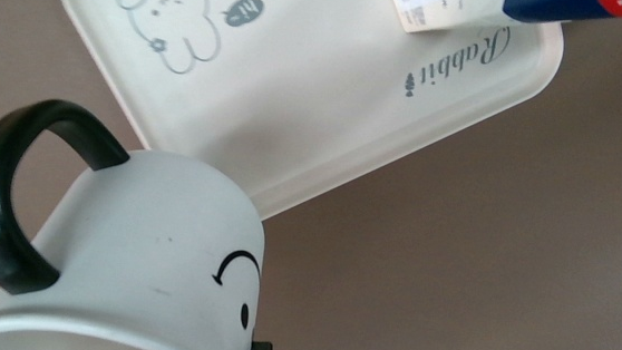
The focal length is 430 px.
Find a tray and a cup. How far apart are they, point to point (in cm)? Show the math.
Tray: at (254, 55), depth: about 30.3 cm
Cup: at (128, 300), depth: about 10.4 cm
Gap across the image: about 12.9 cm
Depth gap = 30.3 - 10.4 = 19.9 cm
Distance = sqrt(gap across the image^2 + depth gap^2) = sqrt(12.9^2 + 19.9^2) = 23.7 cm
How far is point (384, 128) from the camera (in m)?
0.329
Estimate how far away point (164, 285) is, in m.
0.112
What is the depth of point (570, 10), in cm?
17.5
